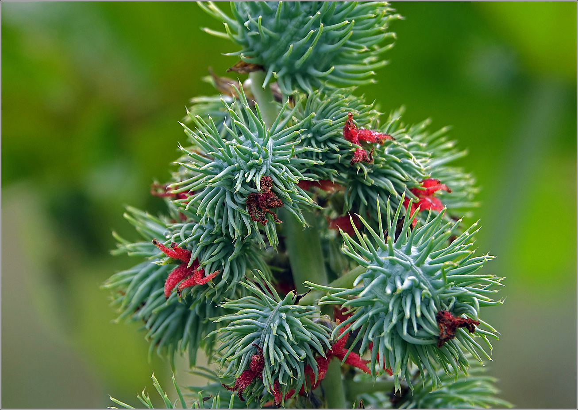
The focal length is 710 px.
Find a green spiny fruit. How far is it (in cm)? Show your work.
Position in the image: (415, 296)
Opposite edges: (377, 204), (438, 385)
Apparent size = √((438 − 377)² + (385 − 204)²) = 191 px
True size ≈ 2.7 cm
Distance = focal length × true size / apparent size = 710 × 2.7 / 191 = 10.0 cm
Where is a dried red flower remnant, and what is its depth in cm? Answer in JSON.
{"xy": [183, 270], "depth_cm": 10.8}
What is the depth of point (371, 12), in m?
0.12
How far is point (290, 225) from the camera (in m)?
0.12
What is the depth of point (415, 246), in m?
0.10
